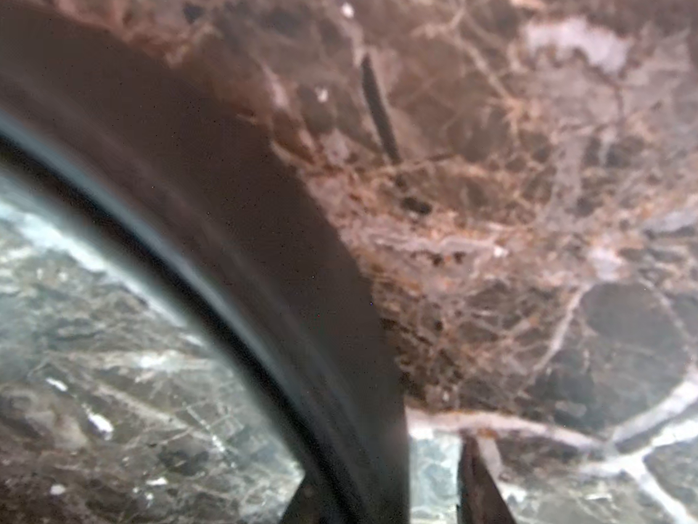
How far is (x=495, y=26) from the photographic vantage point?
0.06 meters

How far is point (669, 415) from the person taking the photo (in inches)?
3.24

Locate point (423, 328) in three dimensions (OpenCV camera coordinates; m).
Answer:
(0.016, 0.013, 0.084)

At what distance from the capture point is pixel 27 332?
10.3 centimetres

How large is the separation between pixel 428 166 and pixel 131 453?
0.329 ft

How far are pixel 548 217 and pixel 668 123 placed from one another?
0.076 ft

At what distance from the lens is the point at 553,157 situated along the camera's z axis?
67 millimetres

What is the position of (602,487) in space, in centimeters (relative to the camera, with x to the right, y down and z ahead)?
(5.9, 4.8, 9.2)

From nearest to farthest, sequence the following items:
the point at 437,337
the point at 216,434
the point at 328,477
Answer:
1. the point at 328,477
2. the point at 437,337
3. the point at 216,434

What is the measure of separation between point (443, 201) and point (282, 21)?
0.04m

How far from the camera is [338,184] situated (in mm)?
76

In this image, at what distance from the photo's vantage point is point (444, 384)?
8.9 centimetres

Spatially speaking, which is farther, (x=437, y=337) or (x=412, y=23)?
(x=437, y=337)

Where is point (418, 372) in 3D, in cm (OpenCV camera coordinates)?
(1.5, 2.2, 8.8)

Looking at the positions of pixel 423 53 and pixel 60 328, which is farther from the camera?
pixel 60 328

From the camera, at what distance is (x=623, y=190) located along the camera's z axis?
0.220 feet

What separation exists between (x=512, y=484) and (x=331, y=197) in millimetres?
75

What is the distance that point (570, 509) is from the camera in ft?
0.32

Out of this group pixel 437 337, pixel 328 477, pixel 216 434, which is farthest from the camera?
pixel 216 434

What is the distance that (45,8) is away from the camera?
7.1cm

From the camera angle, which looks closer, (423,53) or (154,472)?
(423,53)

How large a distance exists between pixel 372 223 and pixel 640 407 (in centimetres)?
6.7
